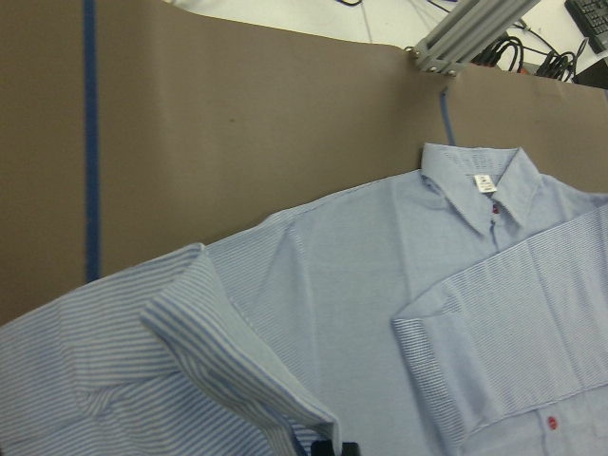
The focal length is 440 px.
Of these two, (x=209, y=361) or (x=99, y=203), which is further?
(x=99, y=203)

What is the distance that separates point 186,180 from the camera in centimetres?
37.6

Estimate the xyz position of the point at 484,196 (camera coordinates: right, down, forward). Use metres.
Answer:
(0.215, -0.041, 0.527)

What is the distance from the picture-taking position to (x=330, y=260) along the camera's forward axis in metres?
0.41

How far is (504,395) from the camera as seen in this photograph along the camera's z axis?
0.44 meters

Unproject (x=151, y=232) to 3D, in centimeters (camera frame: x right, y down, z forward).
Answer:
(-12.1, 0.1, 34.9)

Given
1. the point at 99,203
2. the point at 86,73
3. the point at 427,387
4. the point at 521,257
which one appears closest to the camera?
the point at 99,203

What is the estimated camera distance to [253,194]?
39.9 cm

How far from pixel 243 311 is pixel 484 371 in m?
0.25

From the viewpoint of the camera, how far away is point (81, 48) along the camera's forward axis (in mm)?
372

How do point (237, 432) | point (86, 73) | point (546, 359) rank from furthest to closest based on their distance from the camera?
point (546, 359)
point (86, 73)
point (237, 432)

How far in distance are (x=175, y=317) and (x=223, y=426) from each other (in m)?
0.13

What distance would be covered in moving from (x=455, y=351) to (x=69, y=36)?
0.45 m

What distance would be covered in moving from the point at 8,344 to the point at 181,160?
186 millimetres

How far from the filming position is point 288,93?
0.45 m

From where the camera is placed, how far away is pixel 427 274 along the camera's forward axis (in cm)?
45.3

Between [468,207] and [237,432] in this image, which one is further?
[468,207]

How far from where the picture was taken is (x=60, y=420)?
0.28m

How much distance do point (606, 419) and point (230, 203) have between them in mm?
456

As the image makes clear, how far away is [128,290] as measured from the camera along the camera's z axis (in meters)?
0.31

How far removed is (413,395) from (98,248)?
29.4cm

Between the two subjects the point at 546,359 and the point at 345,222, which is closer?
the point at 345,222

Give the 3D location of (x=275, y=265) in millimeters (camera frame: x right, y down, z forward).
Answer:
(-25, 30, 384)
